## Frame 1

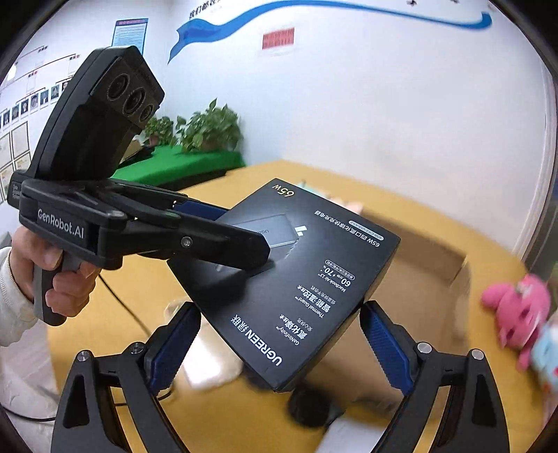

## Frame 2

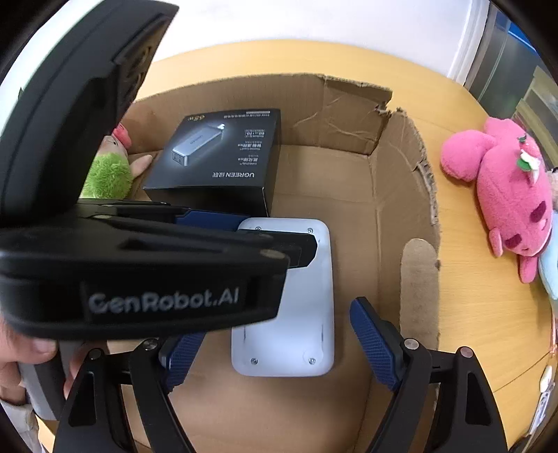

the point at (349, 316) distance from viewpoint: 14.0 cm.
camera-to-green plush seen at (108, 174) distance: 15.4 cm.
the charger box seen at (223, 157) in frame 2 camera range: 14.0 cm.
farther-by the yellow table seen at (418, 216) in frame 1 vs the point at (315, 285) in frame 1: 54.7 cm.
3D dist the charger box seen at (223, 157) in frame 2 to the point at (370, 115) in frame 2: 13.2 cm.
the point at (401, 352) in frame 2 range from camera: 6.7 cm.
